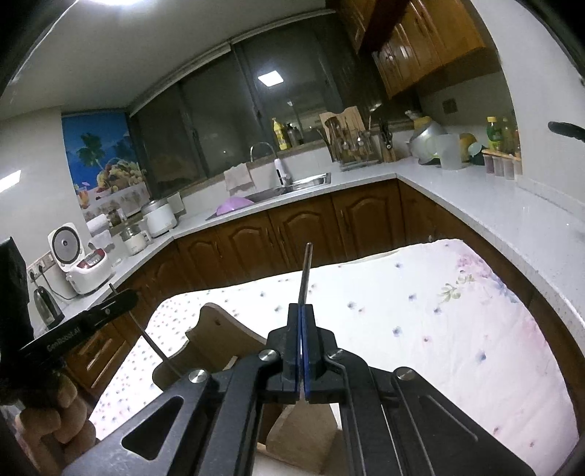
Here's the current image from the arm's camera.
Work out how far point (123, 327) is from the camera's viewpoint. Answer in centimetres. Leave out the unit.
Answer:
85.2
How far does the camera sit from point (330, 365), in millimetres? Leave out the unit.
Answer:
77
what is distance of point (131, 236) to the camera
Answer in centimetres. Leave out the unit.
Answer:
123.9
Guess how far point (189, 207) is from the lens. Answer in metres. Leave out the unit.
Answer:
1.859
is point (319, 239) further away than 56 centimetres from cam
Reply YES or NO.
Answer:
YES
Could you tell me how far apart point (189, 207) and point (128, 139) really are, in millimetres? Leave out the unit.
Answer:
1119
